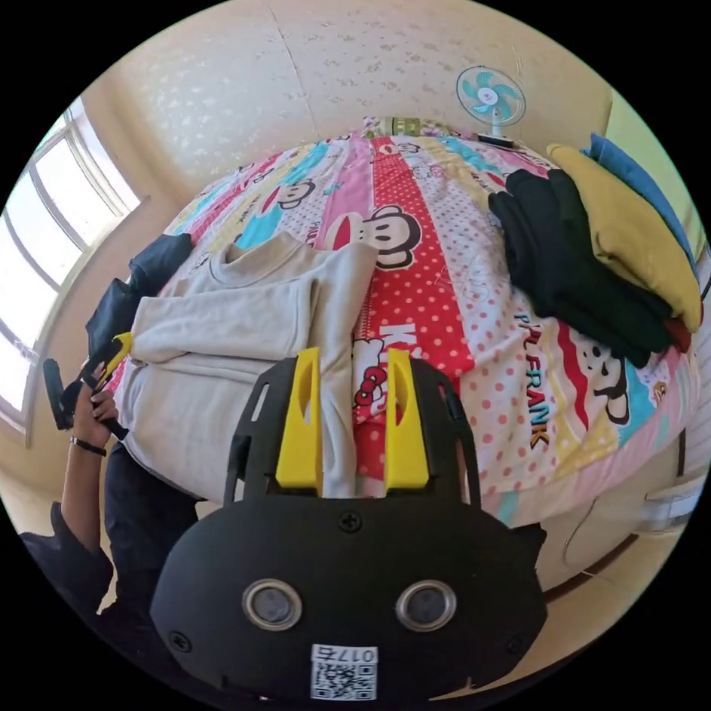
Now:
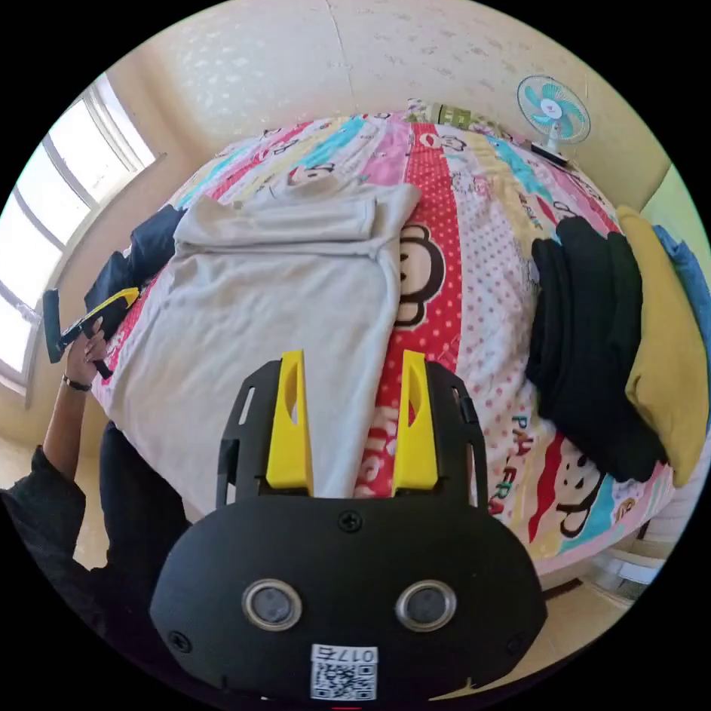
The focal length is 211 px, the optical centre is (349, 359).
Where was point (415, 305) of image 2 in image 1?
[403, 253]
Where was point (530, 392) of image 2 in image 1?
[522, 297]
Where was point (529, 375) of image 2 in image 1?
[515, 282]
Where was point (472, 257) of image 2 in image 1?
[440, 217]
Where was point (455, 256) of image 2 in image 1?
[427, 219]
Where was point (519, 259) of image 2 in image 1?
[480, 212]
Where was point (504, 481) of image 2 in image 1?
[532, 369]
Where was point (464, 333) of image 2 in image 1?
[449, 264]
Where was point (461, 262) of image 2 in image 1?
[432, 222]
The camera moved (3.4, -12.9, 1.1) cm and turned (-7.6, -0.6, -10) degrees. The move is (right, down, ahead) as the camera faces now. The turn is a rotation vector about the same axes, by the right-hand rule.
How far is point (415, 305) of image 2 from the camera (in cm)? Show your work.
In image 1: (403, 253)
Lens distortion: too large to triangulate
Estimated depth: about 30.2 cm
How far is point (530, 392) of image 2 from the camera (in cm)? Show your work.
In image 1: (522, 297)
Lens distortion: too large to triangulate
Estimated depth: about 23.4 cm
